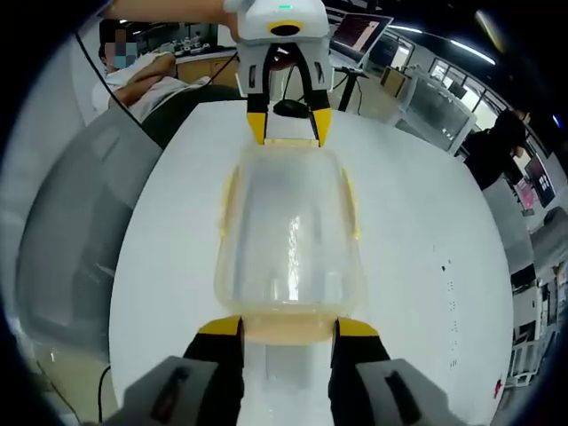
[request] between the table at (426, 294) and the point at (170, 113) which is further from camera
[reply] The point at (170, 113) is the more distant one.
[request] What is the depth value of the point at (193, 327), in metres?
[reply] The depth is 0.188 metres.
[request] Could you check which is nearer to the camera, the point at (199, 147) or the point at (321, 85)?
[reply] That would be the point at (321, 85).
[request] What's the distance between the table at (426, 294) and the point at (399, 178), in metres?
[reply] About 0.254 metres apart.
